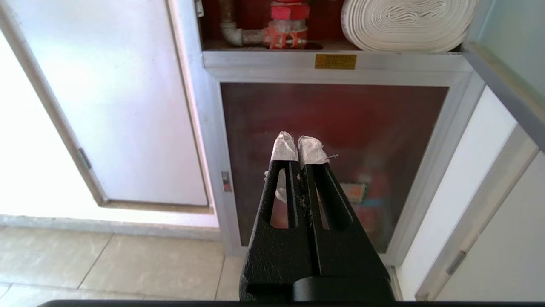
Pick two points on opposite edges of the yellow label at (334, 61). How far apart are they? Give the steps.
Actual size: about 9.3 cm
Opposite edges: (315, 61), (355, 61)
Size in pixels = 355 - 315 = 40 px
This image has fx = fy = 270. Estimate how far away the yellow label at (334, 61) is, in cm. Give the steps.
Distance from the camera = focal length * actual size / size in pixels = 270 * 9.3 / 40 = 62.8 cm
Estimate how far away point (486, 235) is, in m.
0.655
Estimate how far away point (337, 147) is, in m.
0.767
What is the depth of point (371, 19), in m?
0.597
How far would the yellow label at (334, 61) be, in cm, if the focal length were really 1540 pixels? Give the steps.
Distance from the camera = focal length * actual size / size in pixels = 1540 * 9.3 / 40 = 358.1 cm
